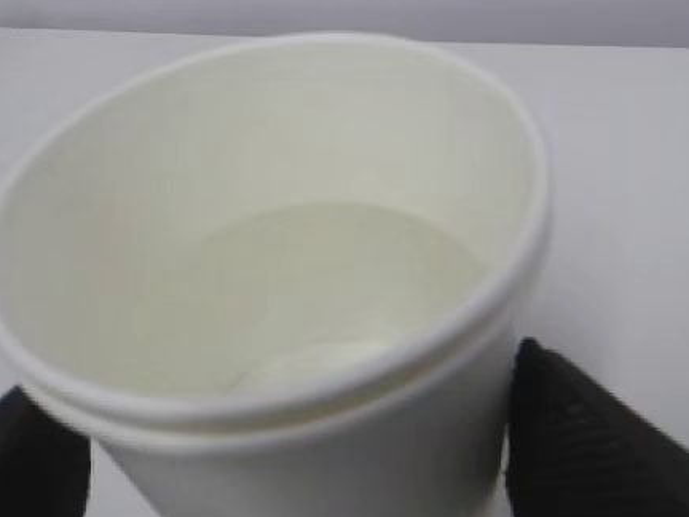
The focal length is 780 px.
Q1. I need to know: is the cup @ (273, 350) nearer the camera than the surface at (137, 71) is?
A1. yes

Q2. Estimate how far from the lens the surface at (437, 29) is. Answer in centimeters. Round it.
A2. roughly 32 cm

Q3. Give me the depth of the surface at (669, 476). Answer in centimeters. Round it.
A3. roughly 9 cm

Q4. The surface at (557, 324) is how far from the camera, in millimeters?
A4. roughly 190 mm

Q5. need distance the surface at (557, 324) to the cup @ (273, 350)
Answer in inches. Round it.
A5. roughly 3 in

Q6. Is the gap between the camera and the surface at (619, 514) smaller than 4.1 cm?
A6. no

